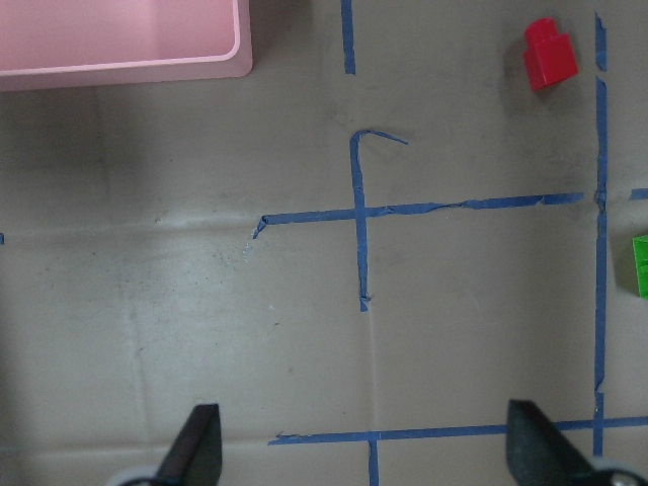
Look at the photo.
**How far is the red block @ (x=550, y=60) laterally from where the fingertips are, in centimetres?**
18.6cm right

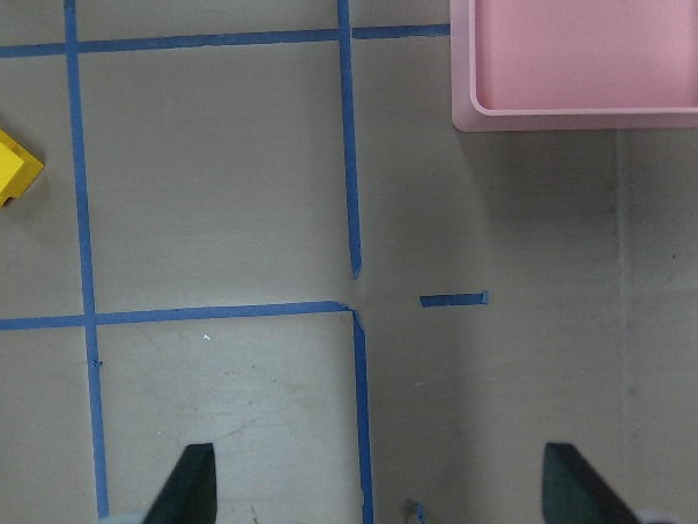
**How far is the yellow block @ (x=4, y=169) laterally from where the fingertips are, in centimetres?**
29.4cm left

